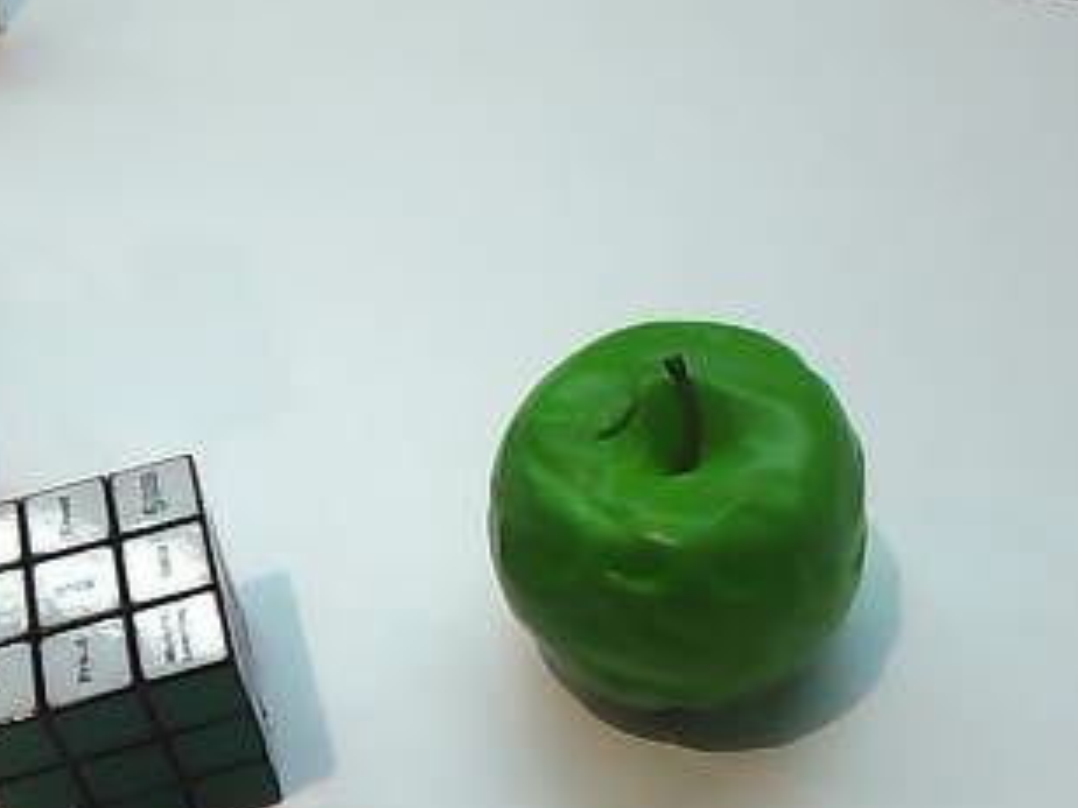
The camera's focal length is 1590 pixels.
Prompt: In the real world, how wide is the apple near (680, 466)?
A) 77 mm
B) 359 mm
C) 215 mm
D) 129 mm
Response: A

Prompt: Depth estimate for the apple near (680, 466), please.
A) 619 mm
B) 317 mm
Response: B

